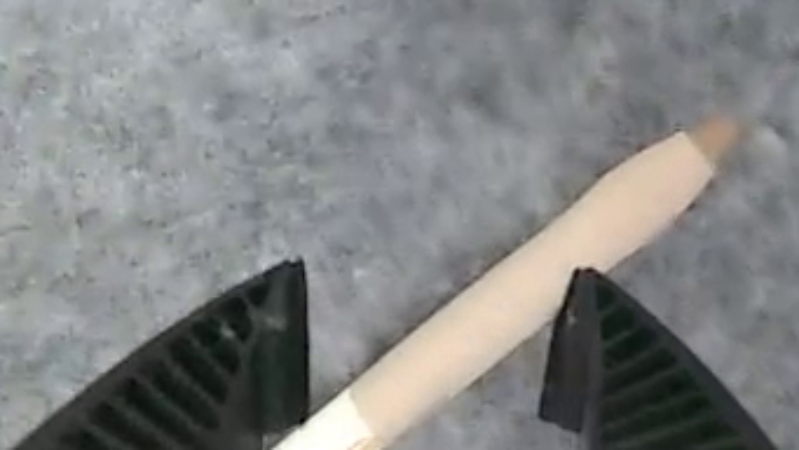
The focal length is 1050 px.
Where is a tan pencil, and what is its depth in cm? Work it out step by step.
Location: (528, 294)
Endpoints: (448, 304), (496, 362)
Span in pixels = √((496 − 448)² + (362 − 304)²) = 75 px
Real span ≈ 1.1 cm
Distance from the camera = focal length × real span / span in pixels = 1050 × 1.1 / 75 = 15.4 cm
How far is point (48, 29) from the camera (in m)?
0.167
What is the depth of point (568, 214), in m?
0.155
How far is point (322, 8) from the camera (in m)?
0.160
